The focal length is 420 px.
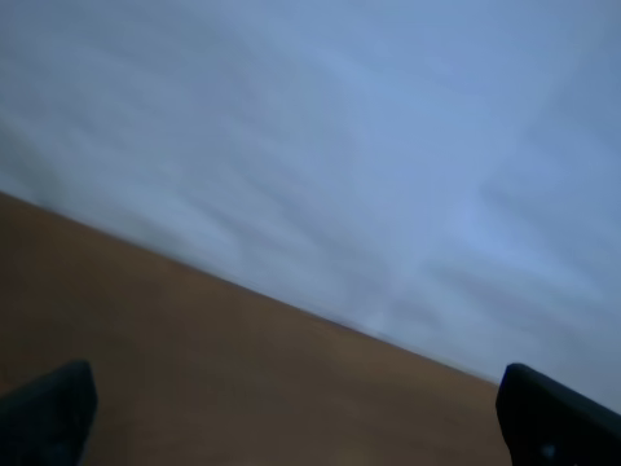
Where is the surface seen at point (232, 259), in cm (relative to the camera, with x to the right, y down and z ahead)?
(-12.2, 4.1, 64.5)

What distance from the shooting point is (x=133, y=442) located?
1.378 ft

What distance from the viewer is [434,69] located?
0.470 meters

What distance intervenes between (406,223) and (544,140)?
7.45 inches

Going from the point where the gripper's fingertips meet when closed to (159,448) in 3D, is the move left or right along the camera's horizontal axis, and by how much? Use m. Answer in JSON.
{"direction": "left", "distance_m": 0.153}

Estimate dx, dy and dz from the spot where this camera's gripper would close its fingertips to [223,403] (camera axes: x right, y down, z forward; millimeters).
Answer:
(-100, 167, 398)

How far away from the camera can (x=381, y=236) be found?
23.51 inches

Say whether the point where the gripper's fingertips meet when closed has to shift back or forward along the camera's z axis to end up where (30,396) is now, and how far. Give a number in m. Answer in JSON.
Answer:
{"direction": "back", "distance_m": 0.021}

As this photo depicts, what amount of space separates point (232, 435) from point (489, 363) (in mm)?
470

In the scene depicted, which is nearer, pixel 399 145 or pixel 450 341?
pixel 399 145

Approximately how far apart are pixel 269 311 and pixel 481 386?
0.392 m

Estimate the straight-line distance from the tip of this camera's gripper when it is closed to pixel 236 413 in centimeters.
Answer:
44.4

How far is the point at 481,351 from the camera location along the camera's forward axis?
2.332 feet

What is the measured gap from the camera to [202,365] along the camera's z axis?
0.519 m

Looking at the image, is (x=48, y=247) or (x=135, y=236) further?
(x=135, y=236)

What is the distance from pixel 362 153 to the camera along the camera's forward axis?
529 mm

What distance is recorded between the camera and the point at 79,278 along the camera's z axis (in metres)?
0.530

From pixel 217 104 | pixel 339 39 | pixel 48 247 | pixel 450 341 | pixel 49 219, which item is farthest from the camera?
pixel 450 341

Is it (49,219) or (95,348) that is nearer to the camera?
(95,348)

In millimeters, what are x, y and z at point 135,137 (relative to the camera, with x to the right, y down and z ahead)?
(-228, -124, 535)

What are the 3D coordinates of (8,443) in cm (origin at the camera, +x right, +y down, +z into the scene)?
(-5.3, 3.7, 7.0)

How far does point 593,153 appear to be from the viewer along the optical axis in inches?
20.04

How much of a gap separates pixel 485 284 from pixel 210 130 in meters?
0.450

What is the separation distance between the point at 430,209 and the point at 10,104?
0.562 metres

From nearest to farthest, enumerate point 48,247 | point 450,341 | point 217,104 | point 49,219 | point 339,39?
point 339,39, point 217,104, point 48,247, point 49,219, point 450,341

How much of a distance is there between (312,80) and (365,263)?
275 millimetres

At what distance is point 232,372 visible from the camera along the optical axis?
532 millimetres
